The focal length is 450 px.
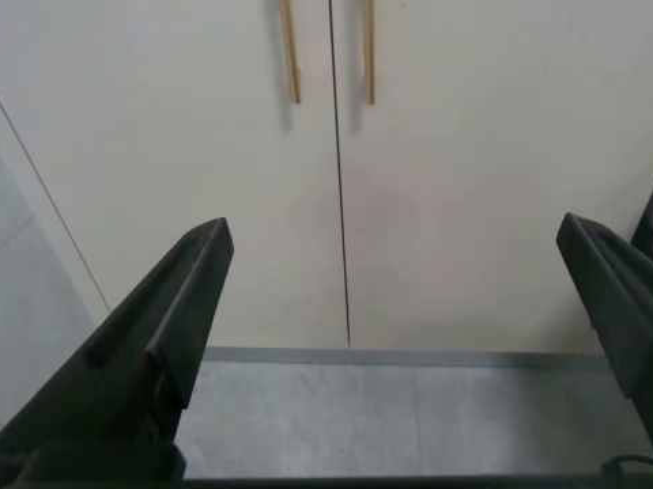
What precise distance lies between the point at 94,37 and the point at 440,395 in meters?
0.747

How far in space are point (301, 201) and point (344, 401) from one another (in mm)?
414

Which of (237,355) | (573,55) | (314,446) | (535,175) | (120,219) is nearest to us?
(573,55)

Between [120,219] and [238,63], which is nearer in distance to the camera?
[238,63]

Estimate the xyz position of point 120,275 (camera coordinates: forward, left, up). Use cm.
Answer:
(71.4, 31.7, -4.8)

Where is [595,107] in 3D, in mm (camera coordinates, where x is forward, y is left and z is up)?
(478, -303, 155)

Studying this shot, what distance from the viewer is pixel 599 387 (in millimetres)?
790

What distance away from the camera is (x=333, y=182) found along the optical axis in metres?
0.575

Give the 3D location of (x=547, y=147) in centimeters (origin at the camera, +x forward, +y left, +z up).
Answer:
(51.3, -26.4, 11.6)

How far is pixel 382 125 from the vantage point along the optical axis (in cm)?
52.1

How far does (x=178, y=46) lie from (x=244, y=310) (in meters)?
0.405

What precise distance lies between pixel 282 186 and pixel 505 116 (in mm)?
286

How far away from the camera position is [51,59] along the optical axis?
0.519 meters

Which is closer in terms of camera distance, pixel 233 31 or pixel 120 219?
pixel 233 31

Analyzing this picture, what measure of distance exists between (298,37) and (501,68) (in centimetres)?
21.8

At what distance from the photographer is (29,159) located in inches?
23.83

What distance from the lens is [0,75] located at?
539 mm

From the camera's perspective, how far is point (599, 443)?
71.5 cm

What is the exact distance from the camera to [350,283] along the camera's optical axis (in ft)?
2.235

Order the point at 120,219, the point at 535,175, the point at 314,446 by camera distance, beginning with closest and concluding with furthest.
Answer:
the point at 535,175 < the point at 120,219 < the point at 314,446

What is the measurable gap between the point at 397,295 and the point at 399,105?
30.3cm

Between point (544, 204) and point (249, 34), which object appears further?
point (544, 204)

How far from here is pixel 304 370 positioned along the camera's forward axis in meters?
0.873
